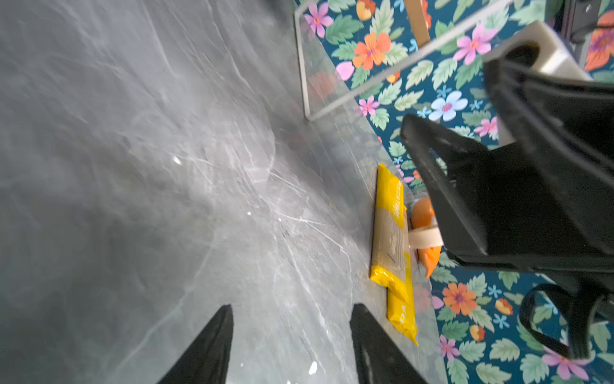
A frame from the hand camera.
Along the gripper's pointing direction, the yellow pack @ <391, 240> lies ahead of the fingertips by 10.2 inches.
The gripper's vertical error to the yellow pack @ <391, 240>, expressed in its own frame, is 6.5 inches down.
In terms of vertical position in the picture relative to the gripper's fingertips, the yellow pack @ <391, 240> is further up.
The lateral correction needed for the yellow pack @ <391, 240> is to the right.
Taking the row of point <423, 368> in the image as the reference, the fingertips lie above it.
